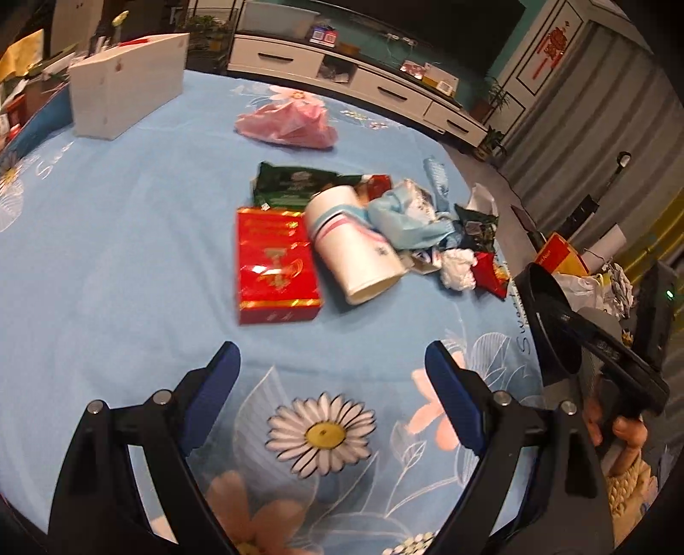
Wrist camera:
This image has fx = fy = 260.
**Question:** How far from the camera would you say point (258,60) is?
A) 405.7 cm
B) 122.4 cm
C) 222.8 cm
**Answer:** B

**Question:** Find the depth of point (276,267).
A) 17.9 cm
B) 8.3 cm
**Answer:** A

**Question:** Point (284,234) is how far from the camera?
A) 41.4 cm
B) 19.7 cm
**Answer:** B

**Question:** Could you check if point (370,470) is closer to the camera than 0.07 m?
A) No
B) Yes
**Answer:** A

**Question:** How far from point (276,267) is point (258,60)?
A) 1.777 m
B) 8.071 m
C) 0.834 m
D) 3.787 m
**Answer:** A

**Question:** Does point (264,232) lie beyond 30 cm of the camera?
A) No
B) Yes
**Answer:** A

